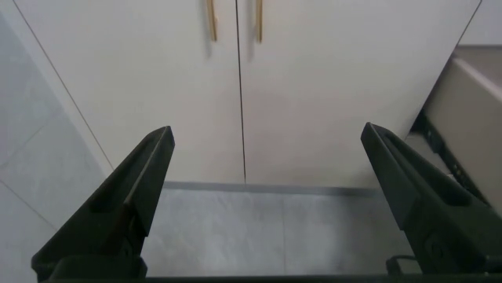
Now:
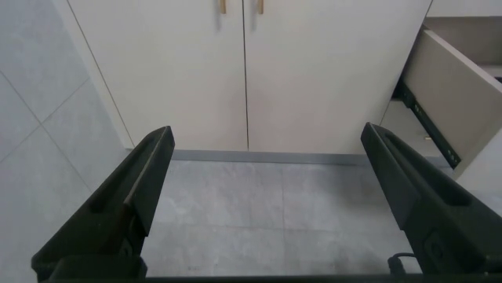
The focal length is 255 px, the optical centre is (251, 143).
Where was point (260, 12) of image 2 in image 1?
[259, 40]
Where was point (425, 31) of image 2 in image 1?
[454, 60]
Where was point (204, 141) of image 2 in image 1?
[196, 174]
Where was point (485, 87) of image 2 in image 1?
out of view
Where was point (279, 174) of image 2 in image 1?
[280, 206]
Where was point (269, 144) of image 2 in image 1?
[269, 176]
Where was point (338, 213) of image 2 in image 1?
[346, 256]
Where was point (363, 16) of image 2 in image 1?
[383, 43]
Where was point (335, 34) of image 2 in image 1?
[348, 63]
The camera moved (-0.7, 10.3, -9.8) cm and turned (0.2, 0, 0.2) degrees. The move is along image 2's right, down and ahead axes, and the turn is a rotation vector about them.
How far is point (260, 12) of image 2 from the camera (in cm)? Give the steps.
Same point in image 1: (259, 40)
Lens distortion: small
With the camera's turn undone = (259, 40) rotated by (-0.2, 0, -0.2) degrees = (259, 41)
Shift in y = 41 - 12 = 29 px
Pixels from centre = 41 - 143 = -102 px
Depth = (focal length · move down - pixels from centre · move ahead) / shift = (255 · 10.3 - (-102) · (-9.8)) / 29 = (2626.5 - 999.6) / 29 = 1626.9 / 29 = 56.1 cm
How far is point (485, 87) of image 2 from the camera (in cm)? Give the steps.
Same point in image 1: out of view, so can't triangulate
Depth ≈ 42.9 cm
